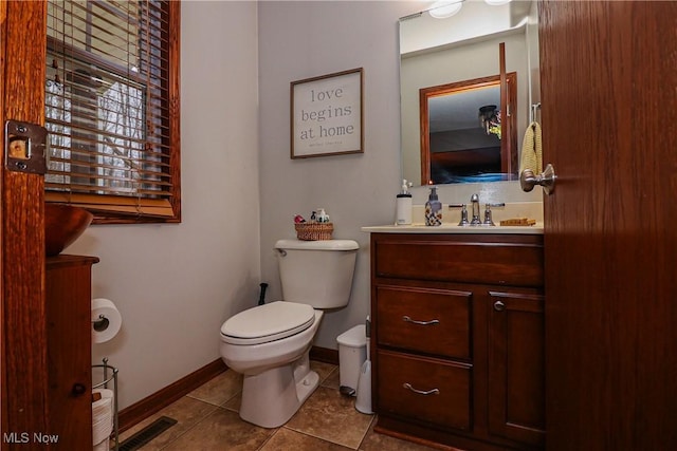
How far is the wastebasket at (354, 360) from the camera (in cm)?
158.7
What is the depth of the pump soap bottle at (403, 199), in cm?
162.2
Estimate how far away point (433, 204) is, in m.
1.521
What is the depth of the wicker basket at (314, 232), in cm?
177.0
